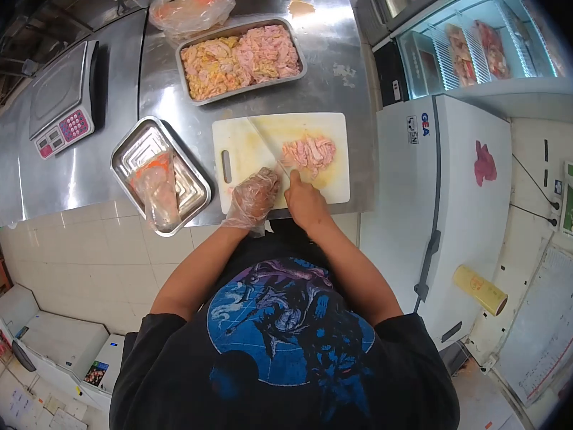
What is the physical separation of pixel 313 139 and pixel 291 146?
61 millimetres

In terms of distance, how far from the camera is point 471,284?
0.66 metres

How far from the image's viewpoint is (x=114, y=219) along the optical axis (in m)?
1.31

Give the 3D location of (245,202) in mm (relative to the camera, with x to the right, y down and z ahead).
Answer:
(-90, -28, 485)

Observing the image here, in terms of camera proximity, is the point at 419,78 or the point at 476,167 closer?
the point at 476,167

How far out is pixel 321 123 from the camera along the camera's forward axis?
0.54 m

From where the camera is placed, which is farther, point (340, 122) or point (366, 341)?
point (340, 122)

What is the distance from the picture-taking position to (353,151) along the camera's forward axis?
56.9 centimetres

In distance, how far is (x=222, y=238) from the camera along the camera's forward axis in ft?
1.45

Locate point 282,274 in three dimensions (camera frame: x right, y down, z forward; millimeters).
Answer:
(-6, 103, 375)

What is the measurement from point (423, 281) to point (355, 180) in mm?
621

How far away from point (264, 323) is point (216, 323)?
0.07 meters

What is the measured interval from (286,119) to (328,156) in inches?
5.58

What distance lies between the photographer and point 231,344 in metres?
0.21

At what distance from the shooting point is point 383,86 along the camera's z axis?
1239mm

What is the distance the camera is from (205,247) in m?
0.42

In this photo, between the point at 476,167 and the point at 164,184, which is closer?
the point at 164,184

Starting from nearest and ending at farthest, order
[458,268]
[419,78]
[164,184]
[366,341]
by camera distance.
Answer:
[366,341] < [164,184] < [458,268] < [419,78]

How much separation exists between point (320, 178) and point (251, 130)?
0.22m

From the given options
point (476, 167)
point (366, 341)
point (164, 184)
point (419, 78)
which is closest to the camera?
point (366, 341)

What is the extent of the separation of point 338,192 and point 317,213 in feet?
0.47

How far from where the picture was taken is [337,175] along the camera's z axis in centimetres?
57.5

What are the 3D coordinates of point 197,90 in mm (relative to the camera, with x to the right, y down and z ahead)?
(-217, -314, 453)
